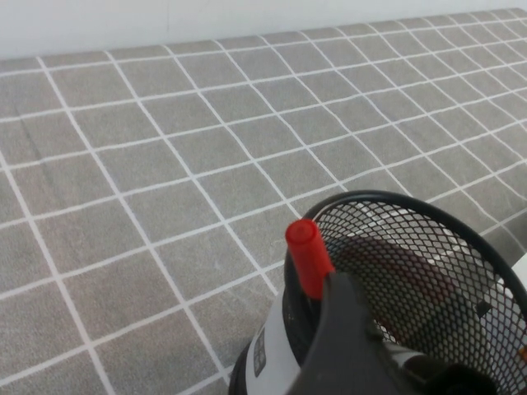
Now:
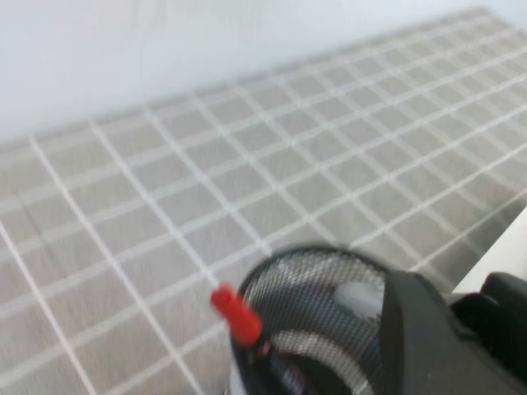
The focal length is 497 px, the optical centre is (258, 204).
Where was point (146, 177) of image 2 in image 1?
[163, 114]
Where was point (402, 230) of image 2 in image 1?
hidden
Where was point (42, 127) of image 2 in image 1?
[52, 46]
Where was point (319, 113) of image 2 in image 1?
[353, 81]
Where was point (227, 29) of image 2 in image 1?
out of view
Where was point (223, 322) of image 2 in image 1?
[240, 276]
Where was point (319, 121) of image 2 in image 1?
[352, 88]
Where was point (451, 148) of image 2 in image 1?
[490, 135]
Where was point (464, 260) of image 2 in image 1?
[504, 248]
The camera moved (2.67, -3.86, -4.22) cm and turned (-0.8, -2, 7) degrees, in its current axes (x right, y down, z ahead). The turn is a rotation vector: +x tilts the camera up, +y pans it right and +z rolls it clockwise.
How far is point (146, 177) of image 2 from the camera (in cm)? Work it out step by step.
Same point in image 1: (163, 114)
Lens distortion: small
Corrected for the turn = (163, 114) rotated by (0.8, 2, -7) degrees = (170, 119)
Disparity in y = 119 − 177 = -58 px
Pixels from centre = 119 − 204 = -85 px
Depth = (focal length × move down − pixels from centre × move ahead) ÷ disparity = (497 × (-3.86) − (-85) × (-4.22)) ÷ (-58) = (-1918.42 − 358.7) ÷ (-58) = -2277.12 ÷ (-58) = 39.3 cm
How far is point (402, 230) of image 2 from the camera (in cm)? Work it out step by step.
Same point in image 1: hidden, so can't triangulate
Depth ≈ 39.3 cm
